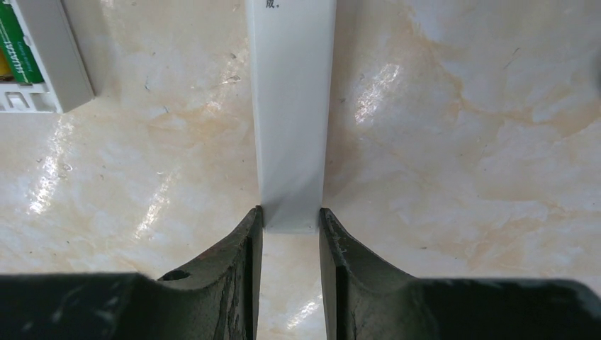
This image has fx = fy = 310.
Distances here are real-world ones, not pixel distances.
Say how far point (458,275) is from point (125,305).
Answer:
19.2 cm
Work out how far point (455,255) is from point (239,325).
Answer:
14.2 cm
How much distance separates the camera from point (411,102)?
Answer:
12.9 cm
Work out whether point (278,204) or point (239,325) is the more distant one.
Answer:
point (278,204)
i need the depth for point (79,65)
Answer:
12.3 cm
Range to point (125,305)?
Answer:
3.2 cm
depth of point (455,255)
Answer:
17.2 cm
